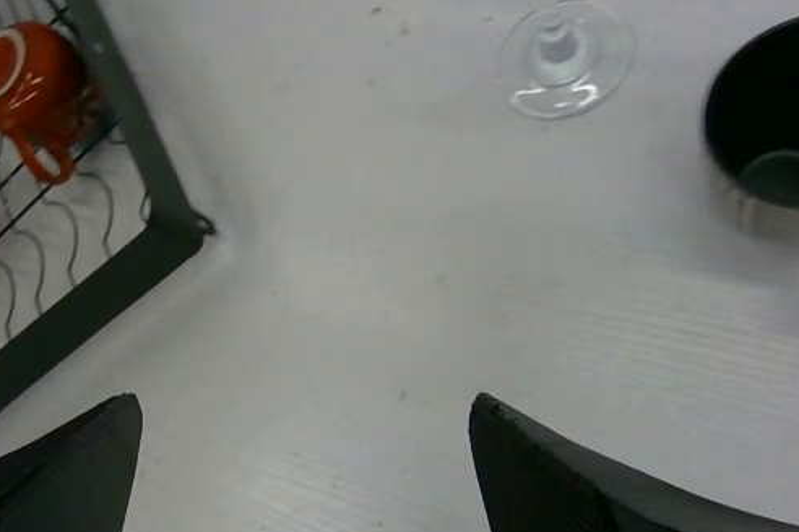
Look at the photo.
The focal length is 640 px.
Given that the orange-red mug won't move, must the dark cup go left or right to reach it? Answer in JSON.
Answer: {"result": "left"}
Looking at the dark cup, would the orange-red mug have to come closer to the camera or go farther from it to end up there? Answer in JSON.
Answer: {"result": "closer"}
